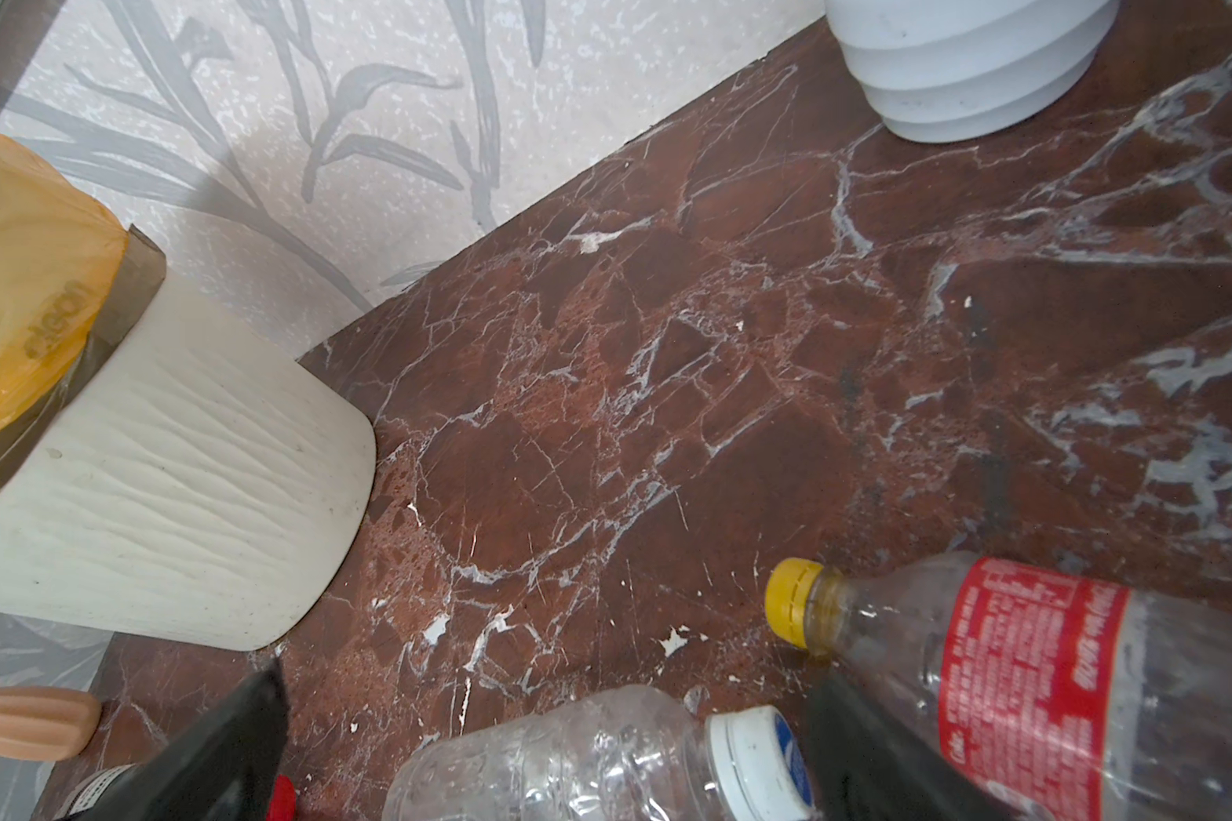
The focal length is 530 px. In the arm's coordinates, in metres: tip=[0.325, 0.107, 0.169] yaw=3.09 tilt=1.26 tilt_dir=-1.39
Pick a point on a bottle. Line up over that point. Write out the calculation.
Bottle: at (1120, 706)
Spot straight below the gripper: (748, 772)
Error right in the picture ≈ 0.090 m
Error up in the picture ≈ 0.004 m
Picture right, in the arm's axes = (cos(yaw), sin(yaw)) = (cos(3.09), sin(3.09)) = (-0.999, 0.052)
Picture up, in the arm's axes = (-sin(yaw), cos(yaw)) = (-0.052, -0.999)
Move = error right * picture right + error up * picture up = 0.090 * (-0.999, 0.052) + 0.004 * (-0.052, -0.999) = (-0.090, 0.001) m
Goal = tip + move = (0.325, 0.107) + (-0.090, 0.001) = (0.235, 0.108) m
Length of the move = sqrt((-0.090)^2 + 0.001^2) = 0.090 m
Lined up before the move (within 0.02 m)? 0.090 >= 0.02, so no
